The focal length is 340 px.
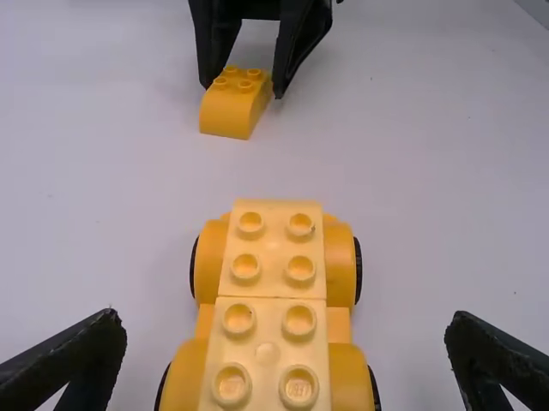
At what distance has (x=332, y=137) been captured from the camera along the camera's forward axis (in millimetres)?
207

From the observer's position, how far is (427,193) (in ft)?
0.576

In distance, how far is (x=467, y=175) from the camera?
0.184 metres

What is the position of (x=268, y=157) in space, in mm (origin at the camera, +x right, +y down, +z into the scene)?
(-8, -30, 195)

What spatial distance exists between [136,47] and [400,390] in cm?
31.9

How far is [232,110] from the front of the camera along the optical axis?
197mm

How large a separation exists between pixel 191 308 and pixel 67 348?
0.065 m

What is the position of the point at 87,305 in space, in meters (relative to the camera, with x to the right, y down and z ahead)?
(-0.080, 0.040, 0.136)

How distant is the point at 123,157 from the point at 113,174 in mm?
15

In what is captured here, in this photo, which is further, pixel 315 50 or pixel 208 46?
pixel 315 50

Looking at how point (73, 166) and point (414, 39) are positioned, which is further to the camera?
point (414, 39)

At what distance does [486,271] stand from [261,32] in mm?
275

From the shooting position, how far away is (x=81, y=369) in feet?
0.251

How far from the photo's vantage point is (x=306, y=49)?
0.222m

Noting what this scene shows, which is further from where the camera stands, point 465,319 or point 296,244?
point 296,244

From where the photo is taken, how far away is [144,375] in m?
0.119

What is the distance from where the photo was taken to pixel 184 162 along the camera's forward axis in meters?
0.192
